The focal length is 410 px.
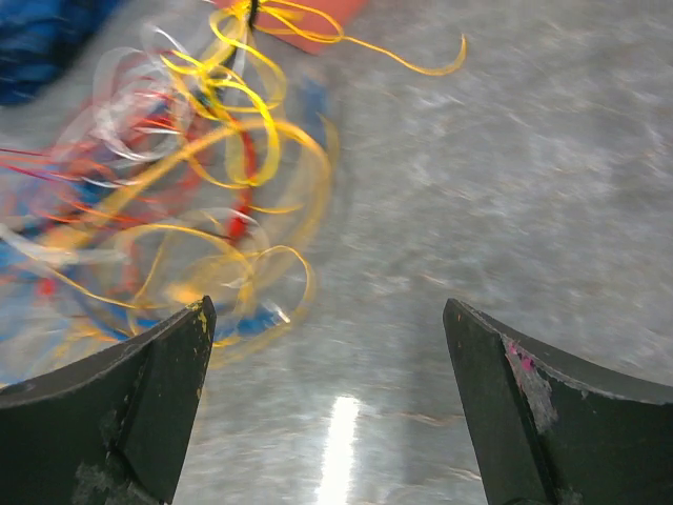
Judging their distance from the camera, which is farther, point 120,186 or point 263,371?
point 120,186

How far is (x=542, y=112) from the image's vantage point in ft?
0.95

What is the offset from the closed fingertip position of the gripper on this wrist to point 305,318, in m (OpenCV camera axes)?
(-0.019, 0.025, 0.142)

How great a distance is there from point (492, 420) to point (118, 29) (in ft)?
2.17

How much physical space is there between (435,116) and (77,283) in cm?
35.4

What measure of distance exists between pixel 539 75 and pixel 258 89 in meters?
0.25

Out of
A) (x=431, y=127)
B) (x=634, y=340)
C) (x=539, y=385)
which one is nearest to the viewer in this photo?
(x=539, y=385)

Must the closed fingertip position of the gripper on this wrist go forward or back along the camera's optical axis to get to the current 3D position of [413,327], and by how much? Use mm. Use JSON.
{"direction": "forward", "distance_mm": 114}

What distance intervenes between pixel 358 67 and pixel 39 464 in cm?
37.4

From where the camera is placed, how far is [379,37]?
37.7 cm

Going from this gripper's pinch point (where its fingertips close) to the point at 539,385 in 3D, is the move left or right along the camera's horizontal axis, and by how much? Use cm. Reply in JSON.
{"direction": "right", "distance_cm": 4.3}

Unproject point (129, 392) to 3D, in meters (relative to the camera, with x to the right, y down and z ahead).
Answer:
(-0.044, 0.030, 0.088)

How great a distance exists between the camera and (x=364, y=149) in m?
0.33

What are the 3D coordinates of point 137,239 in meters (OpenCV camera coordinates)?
(-0.182, -0.013, 0.377)

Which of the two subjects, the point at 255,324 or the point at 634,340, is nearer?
the point at 634,340

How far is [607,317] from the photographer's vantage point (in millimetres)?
228

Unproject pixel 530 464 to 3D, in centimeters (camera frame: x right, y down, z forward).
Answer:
(4.2, 4.5, 8.7)

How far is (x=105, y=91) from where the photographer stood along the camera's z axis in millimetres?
504

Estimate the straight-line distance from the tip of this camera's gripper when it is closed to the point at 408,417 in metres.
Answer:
0.13

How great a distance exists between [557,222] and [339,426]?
188 mm

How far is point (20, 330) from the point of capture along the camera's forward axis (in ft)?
1.27

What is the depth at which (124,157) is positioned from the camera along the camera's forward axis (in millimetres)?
433

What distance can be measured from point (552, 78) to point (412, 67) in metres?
0.11

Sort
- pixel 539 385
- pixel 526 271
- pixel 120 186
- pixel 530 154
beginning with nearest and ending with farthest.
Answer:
pixel 539 385
pixel 526 271
pixel 530 154
pixel 120 186

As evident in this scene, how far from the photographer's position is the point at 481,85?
1.044 ft

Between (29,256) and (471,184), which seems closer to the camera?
(471,184)

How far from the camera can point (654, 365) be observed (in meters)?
0.21
